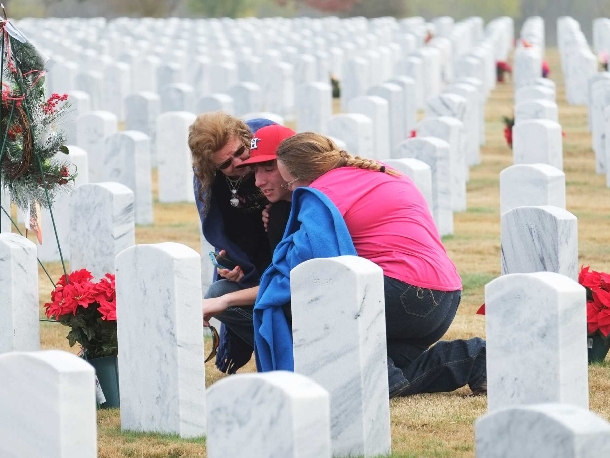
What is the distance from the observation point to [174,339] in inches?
286

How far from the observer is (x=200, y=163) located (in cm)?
902

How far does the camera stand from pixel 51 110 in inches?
354

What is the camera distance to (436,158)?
1454cm

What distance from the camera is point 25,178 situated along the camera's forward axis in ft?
29.8

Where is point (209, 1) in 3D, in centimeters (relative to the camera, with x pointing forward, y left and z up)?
(6683, 302, 717)

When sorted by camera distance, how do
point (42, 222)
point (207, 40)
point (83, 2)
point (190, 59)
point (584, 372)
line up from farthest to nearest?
point (83, 2)
point (207, 40)
point (190, 59)
point (42, 222)
point (584, 372)

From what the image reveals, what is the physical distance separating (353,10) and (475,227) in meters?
50.8

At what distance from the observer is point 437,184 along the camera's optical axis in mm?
14480

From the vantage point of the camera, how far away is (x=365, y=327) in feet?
21.5

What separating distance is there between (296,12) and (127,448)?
6460 centimetres

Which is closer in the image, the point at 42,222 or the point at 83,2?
the point at 42,222

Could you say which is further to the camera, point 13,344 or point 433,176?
point 433,176

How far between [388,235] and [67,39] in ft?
106

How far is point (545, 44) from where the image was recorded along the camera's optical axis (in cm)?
6915

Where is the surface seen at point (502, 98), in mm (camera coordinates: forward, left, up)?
(32393, -3019, 2001)

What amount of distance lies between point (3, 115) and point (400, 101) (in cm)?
1386

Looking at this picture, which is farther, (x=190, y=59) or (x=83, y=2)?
(x=83, y=2)

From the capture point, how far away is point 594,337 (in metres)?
9.18

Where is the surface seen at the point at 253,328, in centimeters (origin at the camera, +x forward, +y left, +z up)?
(867, 21, -41)

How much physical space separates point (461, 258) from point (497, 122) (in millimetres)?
14267

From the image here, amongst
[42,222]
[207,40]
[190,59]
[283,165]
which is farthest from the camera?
[207,40]

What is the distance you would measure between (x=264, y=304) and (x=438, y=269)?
731mm
